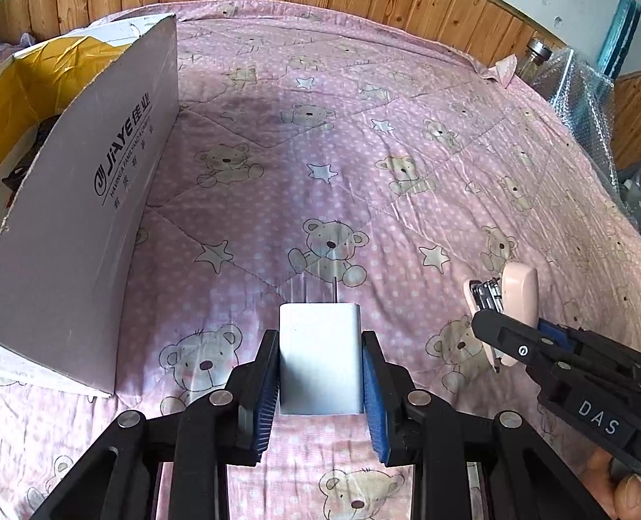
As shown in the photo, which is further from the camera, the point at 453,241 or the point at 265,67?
the point at 265,67

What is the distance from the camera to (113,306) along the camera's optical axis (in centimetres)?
15.9

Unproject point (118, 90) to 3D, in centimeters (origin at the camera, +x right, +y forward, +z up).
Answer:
(-12.4, 13.9, 10.4)

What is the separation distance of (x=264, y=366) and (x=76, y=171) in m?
0.126

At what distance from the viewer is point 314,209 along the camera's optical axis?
0.254 metres

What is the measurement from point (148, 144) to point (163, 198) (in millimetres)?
48

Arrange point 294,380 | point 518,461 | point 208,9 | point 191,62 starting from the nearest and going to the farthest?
1. point 518,461
2. point 294,380
3. point 191,62
4. point 208,9

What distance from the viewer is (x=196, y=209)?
0.231 meters

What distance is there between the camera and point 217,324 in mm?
186

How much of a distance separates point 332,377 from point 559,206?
0.455 meters

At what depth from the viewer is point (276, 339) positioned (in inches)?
4.46

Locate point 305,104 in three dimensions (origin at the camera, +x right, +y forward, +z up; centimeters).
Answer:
(-1.8, 34.1, 18.8)

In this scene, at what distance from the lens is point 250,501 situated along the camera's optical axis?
0.131 meters

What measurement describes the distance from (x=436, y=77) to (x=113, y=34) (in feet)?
1.801

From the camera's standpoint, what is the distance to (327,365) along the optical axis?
0.105 meters

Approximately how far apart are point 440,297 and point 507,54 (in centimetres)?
80.5

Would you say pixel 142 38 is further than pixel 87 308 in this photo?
Yes

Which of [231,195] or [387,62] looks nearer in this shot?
[231,195]

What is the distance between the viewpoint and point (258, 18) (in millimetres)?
491

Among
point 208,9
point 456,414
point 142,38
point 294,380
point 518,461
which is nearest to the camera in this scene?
point 518,461

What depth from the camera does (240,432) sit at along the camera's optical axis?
0.070m

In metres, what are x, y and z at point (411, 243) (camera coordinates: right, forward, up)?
(0.077, 0.254, 0.014)

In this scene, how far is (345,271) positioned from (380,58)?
0.485m
